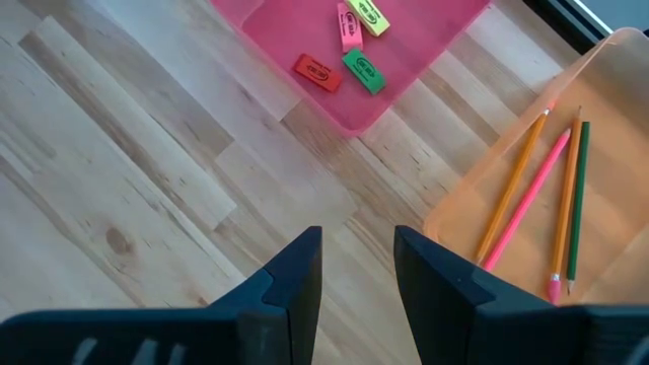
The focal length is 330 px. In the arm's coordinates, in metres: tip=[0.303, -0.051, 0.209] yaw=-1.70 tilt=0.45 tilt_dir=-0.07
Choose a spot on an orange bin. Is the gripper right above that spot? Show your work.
Orange bin: pixel (602, 85)
Where the gripper would land: (347, 223)
Gap right in the image ≈ 0.264 m
Gap up in the image ≈ 0.141 m
Image right, in the arm's axes = (cos(yaw), sin(yaw)) = (cos(-1.70), sin(-1.70)) = (-0.129, -0.992)
Image up, in the arm's axes = (-sin(yaw), cos(yaw)) = (0.992, -0.129)
Move = gap right × image right + gap up × image up = 0.264 × (-0.129, -0.992) + 0.141 × (0.992, -0.129) = (0.106, -0.280) m
New position = tip + move = (0.303, -0.051) + (0.106, -0.280) = (0.409, -0.331) m
Distance to move = √(0.106² + (-0.280)²) = 0.299 m
Lined up (within 0.02 m)? 0.299 ≥ 0.02, so no
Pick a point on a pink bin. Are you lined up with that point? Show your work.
Pink bin: pixel (289, 26)
Where the gripper would land: (347, 223)
Gap right in the image ≈ -0.061 m
Gap up in the image ≈ 0.202 m
Image right, in the arm's axes = (cos(yaw), sin(yaw)) = (cos(-1.70), sin(-1.70)) = (-0.129, -0.992)
Image up, in the arm's axes = (-sin(yaw), cos(yaw)) = (0.992, -0.129)
Move = gap right × image right + gap up × image up = -0.061 × (-0.129, -0.992) + 0.202 × (0.992, -0.129) = (0.208, 0.034) m
New position = tip + move = (0.303, -0.051) + (0.208, 0.034) = (0.511, -0.017) m
Distance to move = √(0.208² + 0.034²) = 0.211 m
Lined up (within 0.02 m)? 0.211 ≥ 0.02, so no
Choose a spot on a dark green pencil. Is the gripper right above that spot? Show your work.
Dark green pencil: pixel (582, 160)
Where the gripper would land: (347, 223)
Gap right in the image ≈ 0.239 m
Gap up in the image ≈ 0.063 m
Image right, in the arm's axes = (cos(yaw), sin(yaw)) = (cos(-1.70), sin(-1.70)) = (-0.129, -0.992)
Image up, in the arm's axes = (-sin(yaw), cos(yaw)) = (0.992, -0.129)
Move = gap right × image right + gap up × image up = 0.239 × (-0.129, -0.992) + 0.063 × (0.992, -0.129) = (0.032, -0.245) m
New position = tip + move = (0.303, -0.051) + (0.032, -0.245) = (0.335, -0.296) m
Distance to move = √(0.032² + (-0.245)²) = 0.247 m
Lined up (within 0.02 m)? 0.247 ≥ 0.02, so no
